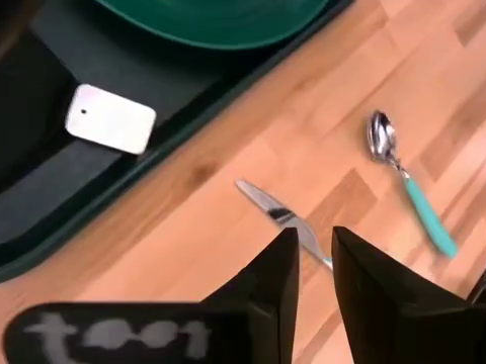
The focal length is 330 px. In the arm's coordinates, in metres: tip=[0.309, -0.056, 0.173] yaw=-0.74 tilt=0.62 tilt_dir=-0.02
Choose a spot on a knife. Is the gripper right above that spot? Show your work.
Knife: pixel (276, 212)
Going straight down, the gripper lands at: (197, 217)
Offset right in the picture ≈ 0.069 m
Offset up in the picture ≈ 0.003 m
Picture right, in the arm's axes = (cos(yaw), sin(yaw)) = (cos(-0.74), sin(-0.74)) = (0.738, -0.674)
Picture up, in the arm's axes = (-sin(yaw), cos(yaw)) = (0.674, 0.738)
Move = offset right × picture right + offset up × picture up = 0.069 × (0.738, -0.674) + 0.003 × (0.674, 0.738) = (0.053, -0.044) m
Goal = tip + move = (0.309, -0.056) + (0.053, -0.044) = (0.362, -0.100) m
Distance to move = √(0.053² + (-0.044)²) = 0.069 m
Lined up (within 0.02 m)? 0.069 ≥ 0.02, so no
